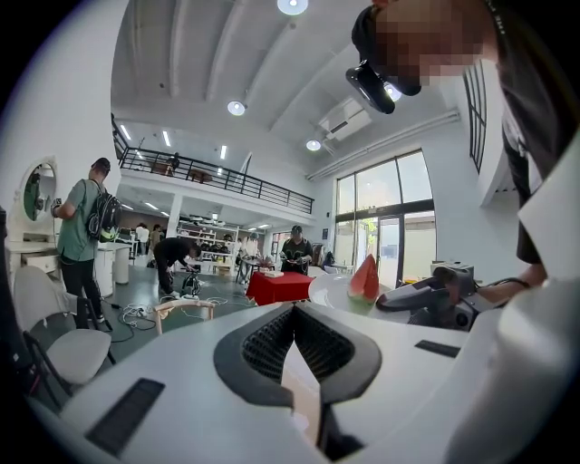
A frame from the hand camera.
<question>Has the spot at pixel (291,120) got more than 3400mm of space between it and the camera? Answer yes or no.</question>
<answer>Yes</answer>
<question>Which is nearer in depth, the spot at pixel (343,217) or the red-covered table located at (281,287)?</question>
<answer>The closer one is the red-covered table located at (281,287).</answer>
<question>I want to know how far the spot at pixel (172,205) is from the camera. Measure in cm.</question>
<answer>It's 325.0cm away.</answer>
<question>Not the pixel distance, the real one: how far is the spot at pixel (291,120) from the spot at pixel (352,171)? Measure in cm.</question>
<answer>I'd say 305.8cm.</answer>
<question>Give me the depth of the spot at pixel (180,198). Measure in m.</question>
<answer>I'd say 3.381m.</answer>
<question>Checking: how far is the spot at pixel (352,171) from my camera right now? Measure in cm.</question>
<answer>Roughly 488.4cm from the viewpoint.</answer>
